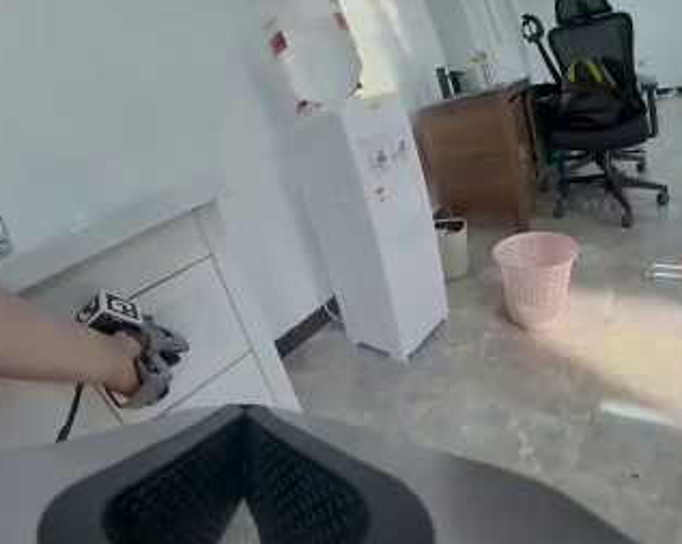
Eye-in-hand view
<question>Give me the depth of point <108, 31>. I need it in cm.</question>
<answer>About 67.5 centimetres</answer>
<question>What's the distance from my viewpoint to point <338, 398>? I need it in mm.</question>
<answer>About 1054 millimetres</answer>
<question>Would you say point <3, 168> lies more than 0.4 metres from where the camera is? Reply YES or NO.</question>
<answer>YES</answer>
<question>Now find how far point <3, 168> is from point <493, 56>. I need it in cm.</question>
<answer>About 437.5 centimetres</answer>
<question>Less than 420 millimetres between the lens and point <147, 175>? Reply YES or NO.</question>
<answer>NO</answer>
